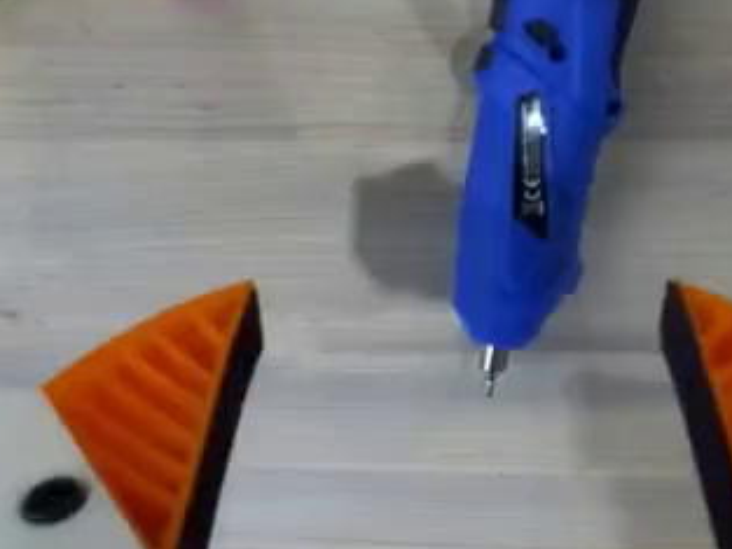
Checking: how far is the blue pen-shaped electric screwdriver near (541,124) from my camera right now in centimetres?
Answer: 29.0 cm
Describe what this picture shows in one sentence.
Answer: A blue power tool with a metal bit at its tip lies on a pale wood-grain surface, with orange and black gripper fingers on either side of the view.
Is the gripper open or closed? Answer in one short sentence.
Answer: The gripper is open.
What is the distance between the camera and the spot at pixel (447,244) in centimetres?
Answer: 35.0 cm
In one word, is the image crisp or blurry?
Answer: Blurry
